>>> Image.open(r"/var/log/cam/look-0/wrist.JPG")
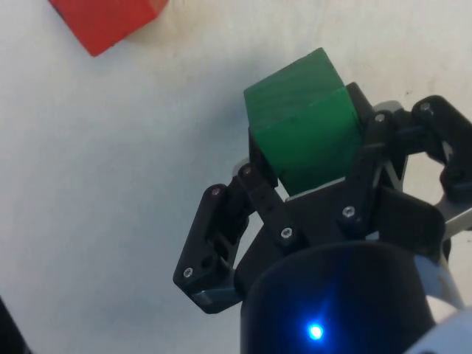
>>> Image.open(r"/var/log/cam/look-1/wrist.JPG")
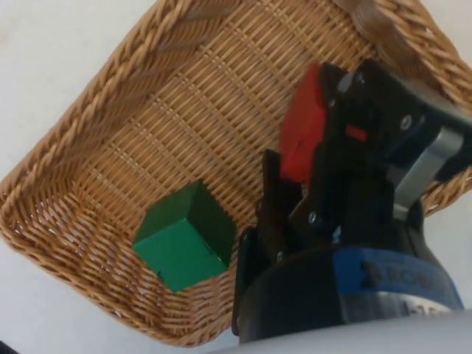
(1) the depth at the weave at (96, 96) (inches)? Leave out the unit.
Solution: 10.3
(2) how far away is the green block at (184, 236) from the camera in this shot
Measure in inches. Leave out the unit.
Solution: 11.8
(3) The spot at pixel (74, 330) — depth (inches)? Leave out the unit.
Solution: 18.6
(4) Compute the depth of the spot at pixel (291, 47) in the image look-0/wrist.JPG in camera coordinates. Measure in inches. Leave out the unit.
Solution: 12.3
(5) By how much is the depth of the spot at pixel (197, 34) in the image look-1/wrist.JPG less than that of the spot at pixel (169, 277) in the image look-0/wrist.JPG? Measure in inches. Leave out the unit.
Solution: 6.5
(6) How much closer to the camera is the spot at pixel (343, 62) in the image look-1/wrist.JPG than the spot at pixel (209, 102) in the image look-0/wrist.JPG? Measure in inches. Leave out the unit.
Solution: 2.3
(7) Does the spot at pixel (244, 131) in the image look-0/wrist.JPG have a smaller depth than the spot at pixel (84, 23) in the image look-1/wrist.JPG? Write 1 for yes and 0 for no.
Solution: 0
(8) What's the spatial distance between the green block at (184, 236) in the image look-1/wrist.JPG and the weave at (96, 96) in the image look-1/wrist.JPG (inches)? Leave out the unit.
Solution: 4.1
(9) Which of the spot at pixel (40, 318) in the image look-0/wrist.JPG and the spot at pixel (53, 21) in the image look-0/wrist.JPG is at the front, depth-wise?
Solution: spot at pixel (53, 21) in the image look-0/wrist.JPG
